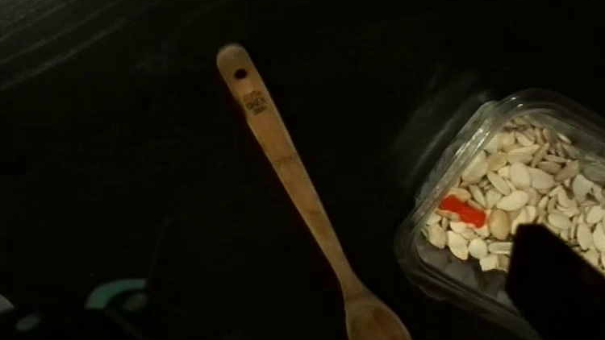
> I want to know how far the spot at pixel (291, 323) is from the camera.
476mm
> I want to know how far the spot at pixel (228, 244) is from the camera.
447mm
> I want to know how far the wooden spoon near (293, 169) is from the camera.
419mm
